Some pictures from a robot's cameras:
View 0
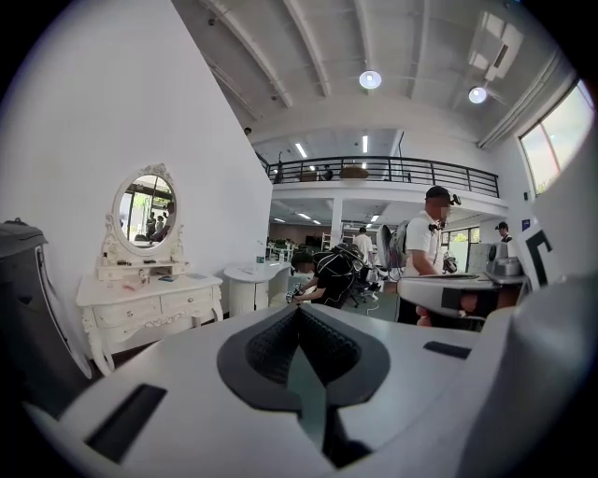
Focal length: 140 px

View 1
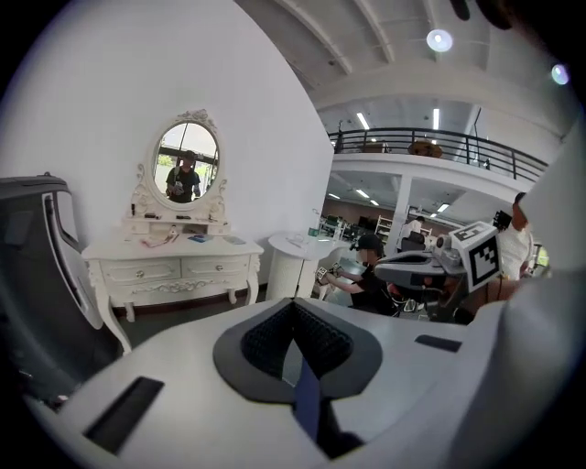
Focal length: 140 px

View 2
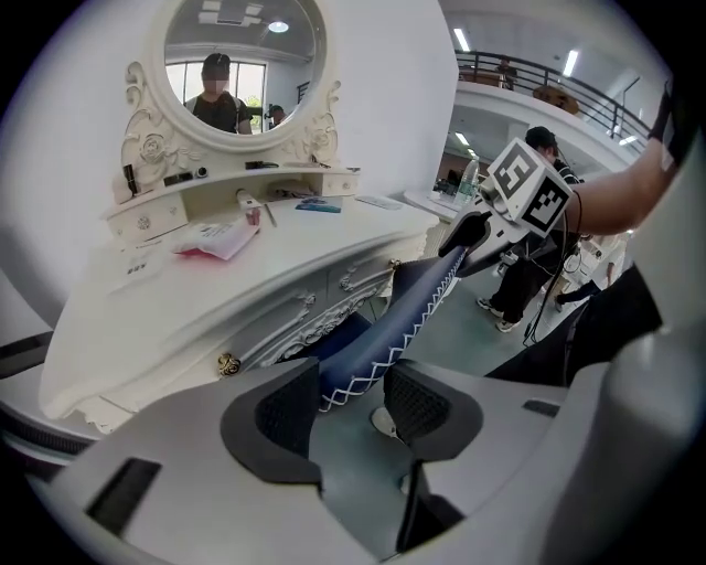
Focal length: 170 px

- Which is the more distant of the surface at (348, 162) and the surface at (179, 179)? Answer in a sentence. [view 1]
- Between the surface at (348, 162) and the surface at (179, 179), the greater distance from the camera belongs to the surface at (348, 162).
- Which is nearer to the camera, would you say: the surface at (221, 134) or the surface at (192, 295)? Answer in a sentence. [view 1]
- Depth-wise, of the surface at (221, 134) and the surface at (192, 295), the nearer is the surface at (221, 134).
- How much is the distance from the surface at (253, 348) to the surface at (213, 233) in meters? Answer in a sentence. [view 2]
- Measured point to point, the surface at (253, 348) and the surface at (213, 233) are 0.18 m apart.
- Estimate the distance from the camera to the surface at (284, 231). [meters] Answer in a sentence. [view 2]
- From the lens, the surface at (284, 231) is about 0.28 m away.
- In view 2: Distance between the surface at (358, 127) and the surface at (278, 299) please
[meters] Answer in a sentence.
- In the real scene, the surface at (358, 127) and the surface at (278, 299) are separated by 0.75 m, point to point.
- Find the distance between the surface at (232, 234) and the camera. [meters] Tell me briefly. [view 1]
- The surface at (232, 234) sits 1.04 m from the camera.
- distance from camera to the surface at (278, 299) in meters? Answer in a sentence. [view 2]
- Looking through the camera, the surface at (278, 299) is about 0.22 m away.
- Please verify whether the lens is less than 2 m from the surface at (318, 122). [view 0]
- no
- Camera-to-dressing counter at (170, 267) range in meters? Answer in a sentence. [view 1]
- The depth at the dressing counter at (170, 267) is 0.54 m.
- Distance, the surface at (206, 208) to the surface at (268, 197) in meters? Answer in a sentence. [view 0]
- Going straight from the surface at (206, 208) to the surface at (268, 197) covers 1.21 m.
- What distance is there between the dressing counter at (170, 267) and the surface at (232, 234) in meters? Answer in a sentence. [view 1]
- The segment joining the dressing counter at (170, 267) and the surface at (232, 234) has a length of 0.54 m.
